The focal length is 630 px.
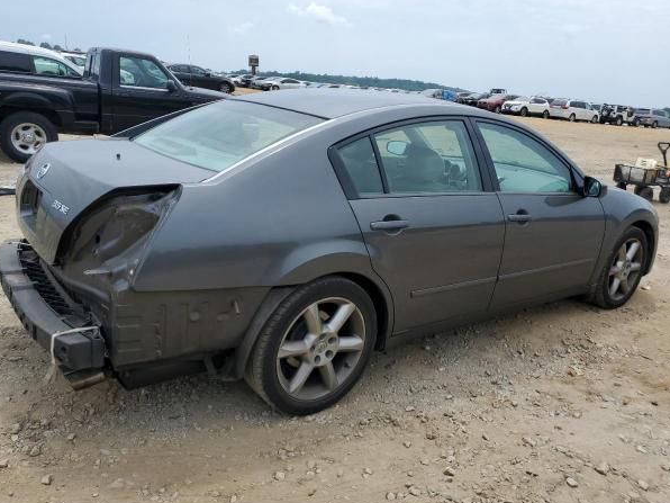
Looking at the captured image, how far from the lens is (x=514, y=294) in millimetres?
4113

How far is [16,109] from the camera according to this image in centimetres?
948

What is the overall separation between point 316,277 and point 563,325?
8.17 feet

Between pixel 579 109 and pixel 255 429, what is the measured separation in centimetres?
4576

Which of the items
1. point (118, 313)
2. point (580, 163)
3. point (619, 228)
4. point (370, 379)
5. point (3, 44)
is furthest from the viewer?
point (580, 163)

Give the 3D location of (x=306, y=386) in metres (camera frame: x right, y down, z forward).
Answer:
(-0.15, 0.70, 3.30)

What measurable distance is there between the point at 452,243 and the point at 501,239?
45 centimetres

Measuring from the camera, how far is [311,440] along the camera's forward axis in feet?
10.1

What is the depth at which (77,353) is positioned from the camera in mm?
2553

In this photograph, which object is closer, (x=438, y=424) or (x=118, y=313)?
(x=118, y=313)

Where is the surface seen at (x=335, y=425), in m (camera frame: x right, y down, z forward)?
(0.00, 0.89, 3.23)

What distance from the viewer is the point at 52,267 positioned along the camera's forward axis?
3.05 metres

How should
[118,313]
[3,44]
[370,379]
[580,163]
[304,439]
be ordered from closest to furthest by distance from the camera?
1. [118,313]
2. [304,439]
3. [370,379]
4. [3,44]
5. [580,163]

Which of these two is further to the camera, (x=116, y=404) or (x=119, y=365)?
(x=116, y=404)

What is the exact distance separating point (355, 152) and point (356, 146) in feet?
0.11

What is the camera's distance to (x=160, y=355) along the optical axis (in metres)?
2.70

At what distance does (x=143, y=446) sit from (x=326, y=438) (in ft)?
2.84

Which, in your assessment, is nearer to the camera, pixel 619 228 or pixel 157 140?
pixel 157 140

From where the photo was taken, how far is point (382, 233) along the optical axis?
3.26 metres

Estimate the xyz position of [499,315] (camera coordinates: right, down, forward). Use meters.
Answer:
(1.08, 0.42, 4.17)

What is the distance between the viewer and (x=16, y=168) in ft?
31.3

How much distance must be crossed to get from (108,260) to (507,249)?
2.37 metres

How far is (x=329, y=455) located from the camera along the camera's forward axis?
9.85 feet
